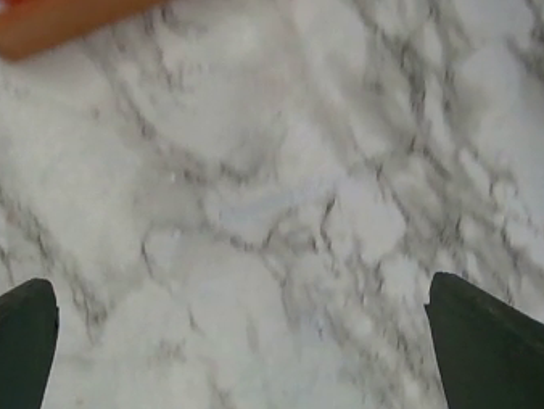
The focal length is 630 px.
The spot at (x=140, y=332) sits 31.7 cm from the camera.
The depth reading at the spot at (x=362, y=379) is 31.7 cm.
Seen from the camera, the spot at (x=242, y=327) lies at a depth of 31.7 cm.
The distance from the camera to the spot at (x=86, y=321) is 31.8 cm.
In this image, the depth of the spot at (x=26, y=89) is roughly 31.9 cm.
